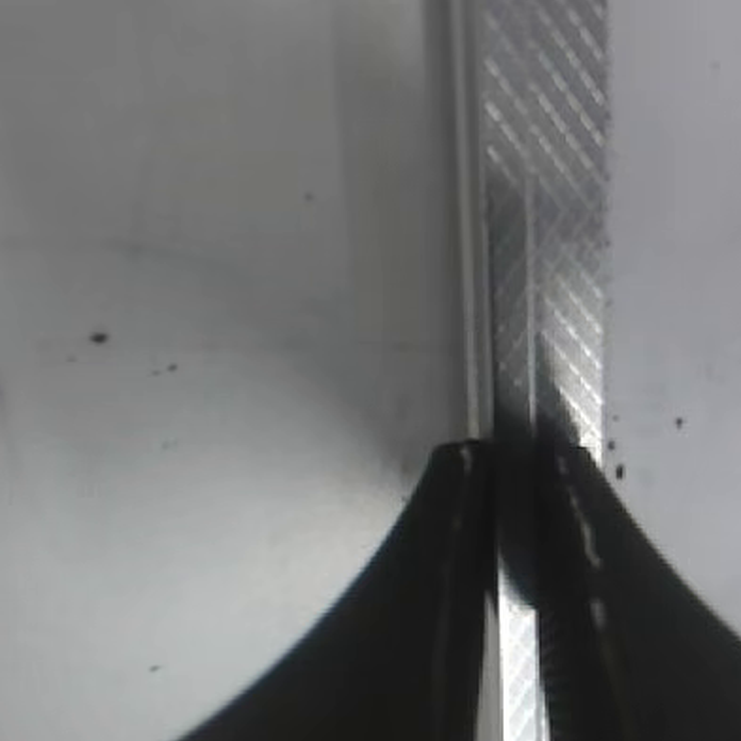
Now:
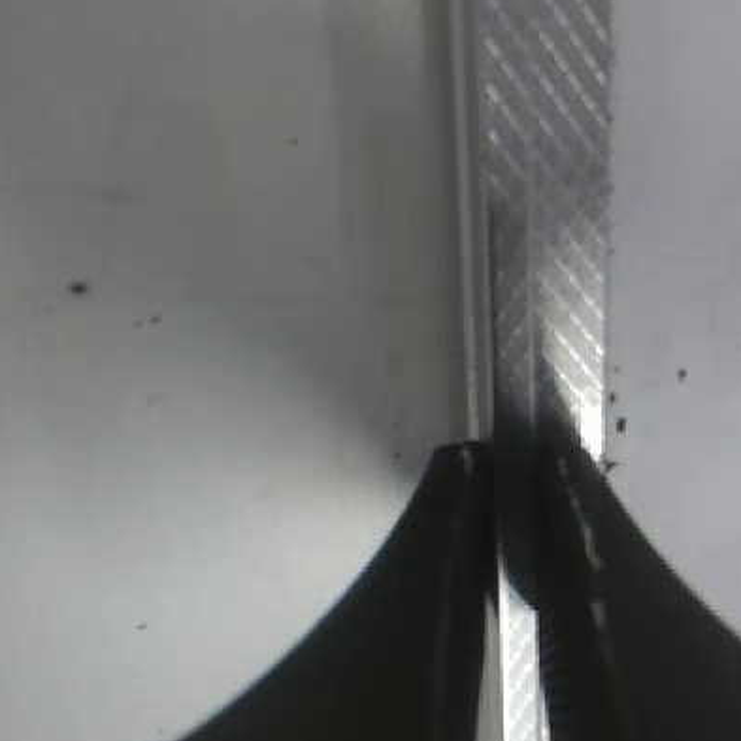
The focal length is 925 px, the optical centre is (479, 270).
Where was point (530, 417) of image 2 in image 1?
moved
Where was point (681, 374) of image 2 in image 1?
[678, 423]
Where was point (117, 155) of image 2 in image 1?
[133, 211]
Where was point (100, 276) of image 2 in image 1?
[118, 325]
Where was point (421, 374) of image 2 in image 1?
[424, 420]
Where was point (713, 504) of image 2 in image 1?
[710, 547]
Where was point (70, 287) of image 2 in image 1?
[90, 337]
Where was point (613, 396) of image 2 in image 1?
[612, 444]
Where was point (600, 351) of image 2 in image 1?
[598, 399]
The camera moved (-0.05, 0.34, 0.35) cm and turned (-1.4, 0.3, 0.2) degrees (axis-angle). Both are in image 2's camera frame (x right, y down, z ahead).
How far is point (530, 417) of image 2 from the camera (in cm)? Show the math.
Match in image 1: it moved, so can't triangulate
Depth ≈ 11.2 cm
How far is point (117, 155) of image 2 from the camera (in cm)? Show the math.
Match in image 1: (133, 211)
Lens distortion: small
With the camera's turn undone = (133, 211) rotated by (1.4, -0.3, -0.2) degrees = (127, 189)
Parallax in y = 189 - 155 = 34 px
Pixels from centre = 189 - 270 = -81 px
Depth = (focal length * move down - pixels from centre * move ahead) / parallax = (925 * 0.34 - (-81) * 0.35) / 34 = (314.5 - (-28.35)) / 34 = 342.85 / 34 = 10.1 cm
